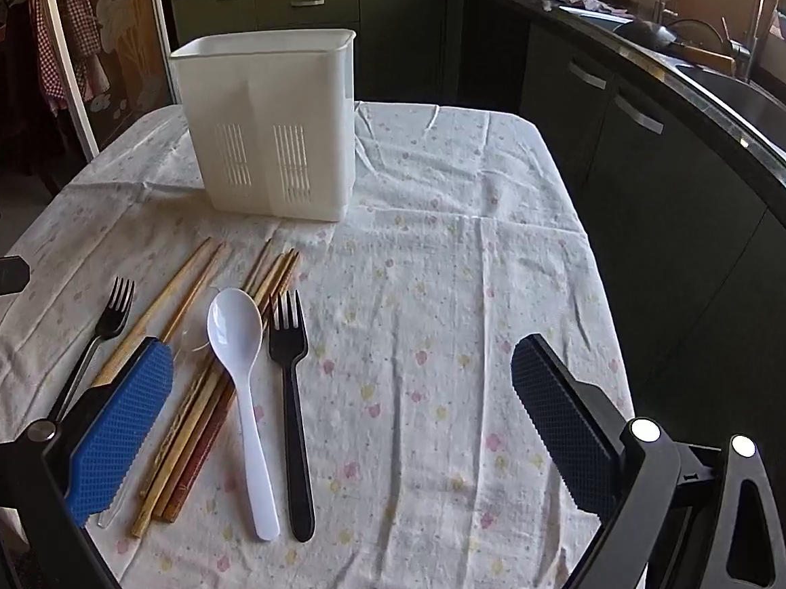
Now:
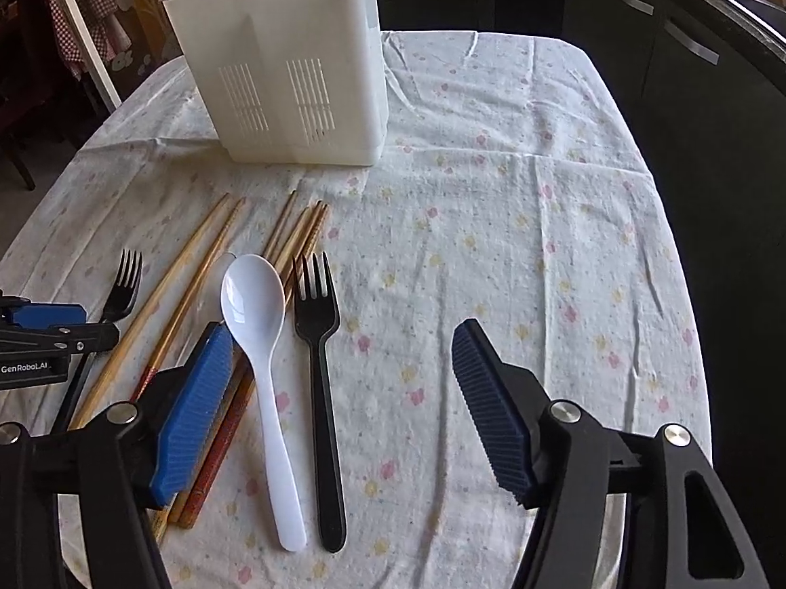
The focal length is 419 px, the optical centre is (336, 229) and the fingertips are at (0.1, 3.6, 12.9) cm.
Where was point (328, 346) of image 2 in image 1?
[298, 368]
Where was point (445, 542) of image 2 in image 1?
[402, 531]
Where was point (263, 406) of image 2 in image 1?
[243, 416]
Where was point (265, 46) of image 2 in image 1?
[257, 111]
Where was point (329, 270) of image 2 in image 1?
[300, 306]
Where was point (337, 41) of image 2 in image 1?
[319, 113]
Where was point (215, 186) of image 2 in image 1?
[199, 230]
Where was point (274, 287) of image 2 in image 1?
[253, 317]
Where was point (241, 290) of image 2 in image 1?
[225, 317]
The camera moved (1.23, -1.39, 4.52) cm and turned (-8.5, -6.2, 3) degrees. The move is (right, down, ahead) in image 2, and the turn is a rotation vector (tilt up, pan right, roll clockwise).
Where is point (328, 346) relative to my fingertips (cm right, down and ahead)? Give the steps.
Same point in image 1: (298, 368)
Lens distortion: too large to triangulate
Depth ≈ 22.8 cm
Right of the camera ≈ -0.4 cm
Down from the camera ≈ 6.6 cm
From the fingertips = (right, down, depth) - fingertips = (-0.4, 6.6, 22.8) - (0.1, 3.6, 12.9) = (-0.5, 3.0, 9.9) cm
Between the fingers? no
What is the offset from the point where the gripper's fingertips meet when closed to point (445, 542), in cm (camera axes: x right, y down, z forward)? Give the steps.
Same point in image 1: (402, 531)
Lens distortion: too large to triangulate
Depth ≈ 14.6 cm
Right of the camera ≈ 5.0 cm
Down from the camera ≈ 14.3 cm
From the fingertips = (right, down, depth) - fingertips = (5.0, 14.3, 14.6) - (0.1, 3.6, 12.9) = (4.9, 10.7, 1.7) cm
Between the fingers? no
